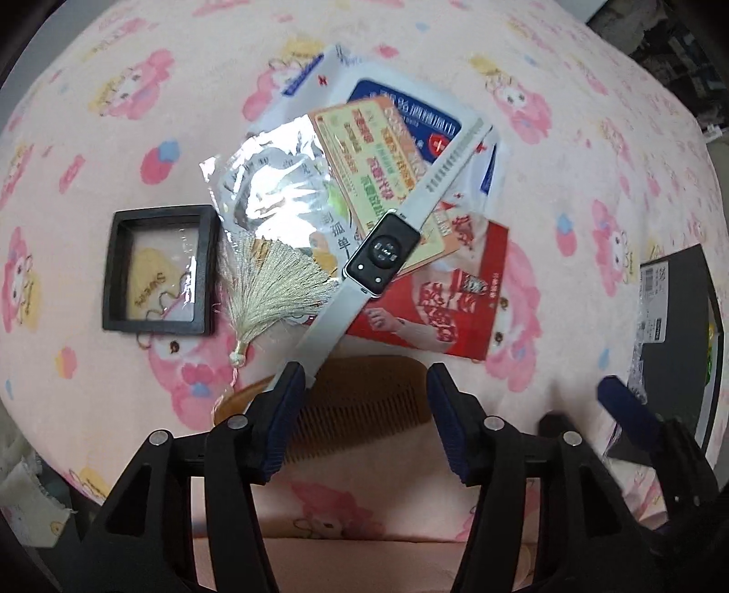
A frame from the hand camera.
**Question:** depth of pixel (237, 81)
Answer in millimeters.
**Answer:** Around 138 millimeters.

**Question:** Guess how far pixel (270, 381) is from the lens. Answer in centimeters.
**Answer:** The depth is 13.5 centimeters.

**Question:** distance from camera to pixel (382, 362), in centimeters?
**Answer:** The depth is 14.7 centimeters.

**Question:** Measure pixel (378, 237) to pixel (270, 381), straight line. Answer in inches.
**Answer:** My estimate is 3.6 inches.

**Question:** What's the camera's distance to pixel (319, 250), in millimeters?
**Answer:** Pixel (319, 250) sits about 142 millimeters away.

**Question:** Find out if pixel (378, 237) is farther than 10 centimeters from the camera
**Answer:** Yes

